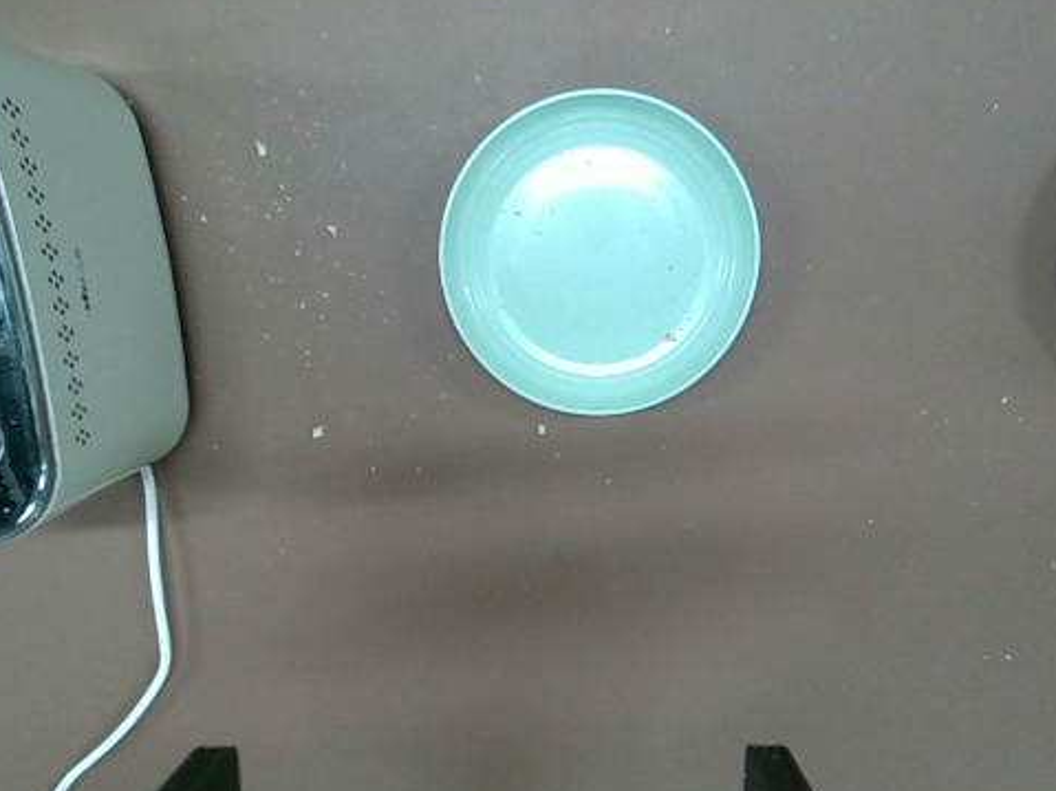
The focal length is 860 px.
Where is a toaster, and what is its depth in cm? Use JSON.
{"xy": [16, 146], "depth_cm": 39.4}
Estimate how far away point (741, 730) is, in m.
0.63
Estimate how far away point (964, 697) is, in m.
0.62
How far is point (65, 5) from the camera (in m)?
0.52
